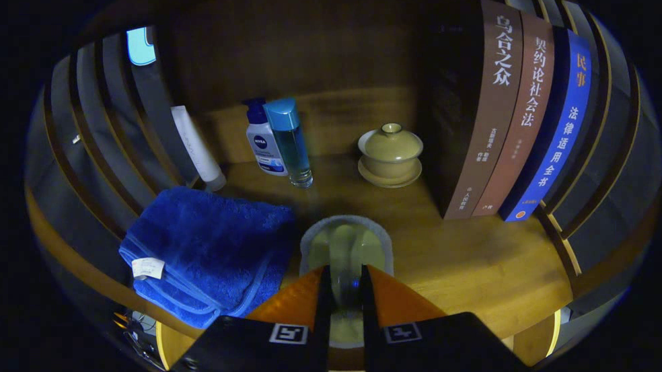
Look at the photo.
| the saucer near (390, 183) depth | 10.7 inches |
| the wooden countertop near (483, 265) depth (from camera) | 6.8 inches |
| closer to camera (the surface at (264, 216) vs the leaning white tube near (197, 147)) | the surface at (264, 216) |
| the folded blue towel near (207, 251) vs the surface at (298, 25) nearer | the folded blue towel near (207, 251) |
